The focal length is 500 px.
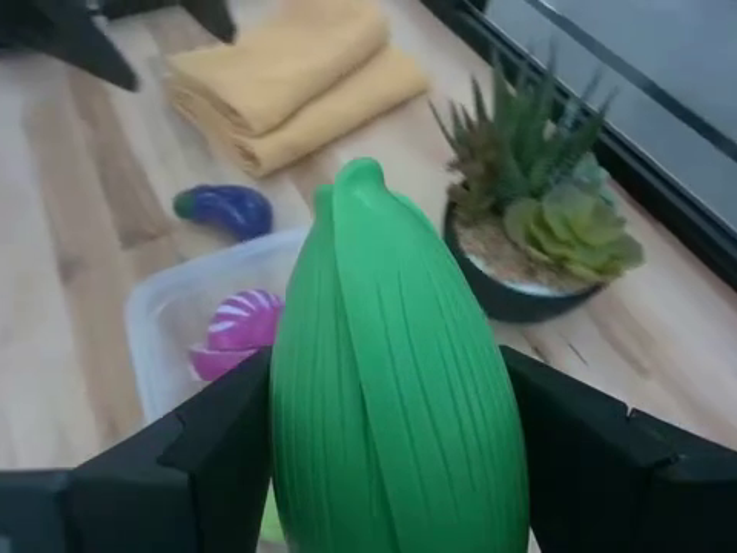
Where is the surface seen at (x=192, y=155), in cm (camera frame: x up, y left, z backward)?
(9.6, 14.1, -39.1)

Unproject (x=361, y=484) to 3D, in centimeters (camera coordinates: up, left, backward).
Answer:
(-3.1, 0.1, -7.4)

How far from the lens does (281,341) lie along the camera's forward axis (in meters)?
0.089

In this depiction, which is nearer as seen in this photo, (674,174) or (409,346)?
(409,346)

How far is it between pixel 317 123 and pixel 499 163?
175 millimetres

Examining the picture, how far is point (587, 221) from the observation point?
0.270m

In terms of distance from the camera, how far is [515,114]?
281 millimetres

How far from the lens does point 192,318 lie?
11.49 inches

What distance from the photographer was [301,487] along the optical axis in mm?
78

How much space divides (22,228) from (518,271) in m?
0.338

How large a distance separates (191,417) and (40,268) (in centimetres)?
32.4

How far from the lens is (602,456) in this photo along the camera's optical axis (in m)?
0.068

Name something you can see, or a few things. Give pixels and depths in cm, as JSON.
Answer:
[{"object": "ribbed green vegetable", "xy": [390, 383], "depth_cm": 7.5}]

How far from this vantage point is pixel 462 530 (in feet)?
0.239

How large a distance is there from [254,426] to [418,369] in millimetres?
28

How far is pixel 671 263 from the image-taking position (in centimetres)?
36.1

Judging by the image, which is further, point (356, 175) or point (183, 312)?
point (183, 312)

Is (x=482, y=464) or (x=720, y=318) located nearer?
(x=482, y=464)
